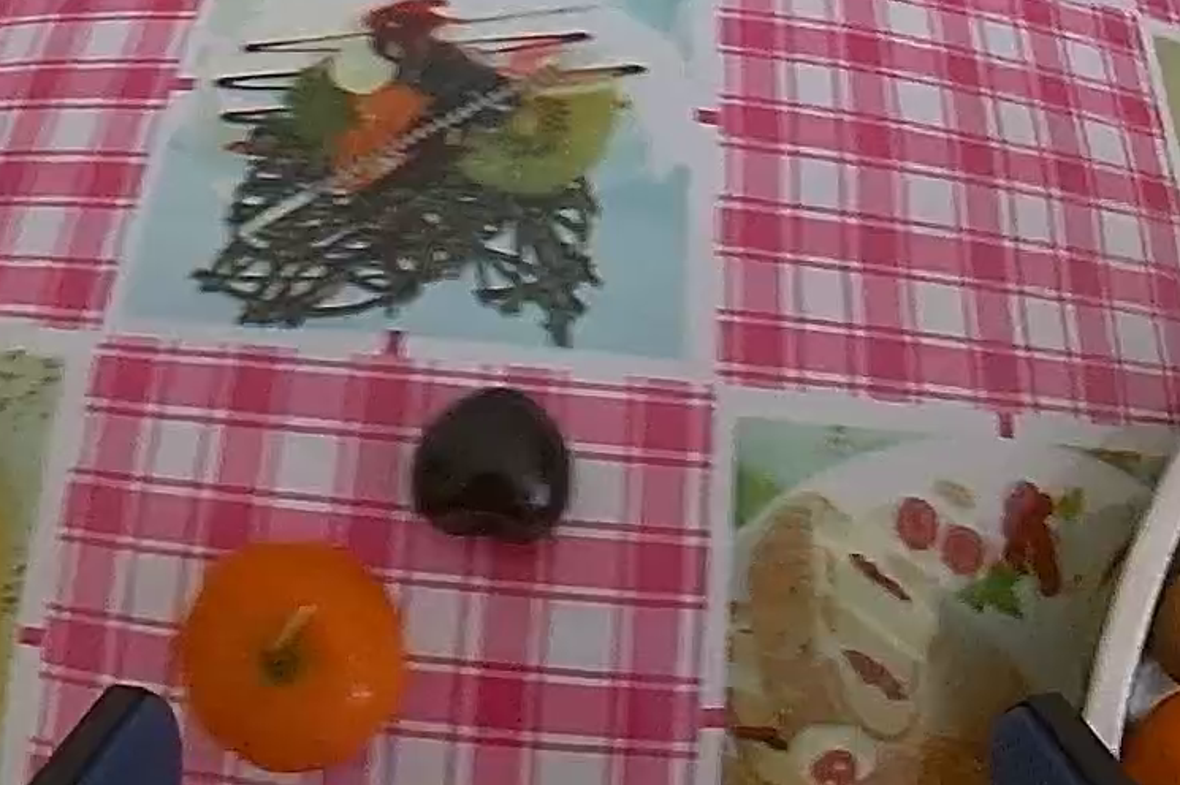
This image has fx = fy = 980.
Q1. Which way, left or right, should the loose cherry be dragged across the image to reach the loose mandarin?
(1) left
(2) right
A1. (1) left

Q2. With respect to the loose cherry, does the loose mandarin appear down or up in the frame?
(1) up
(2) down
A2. (2) down

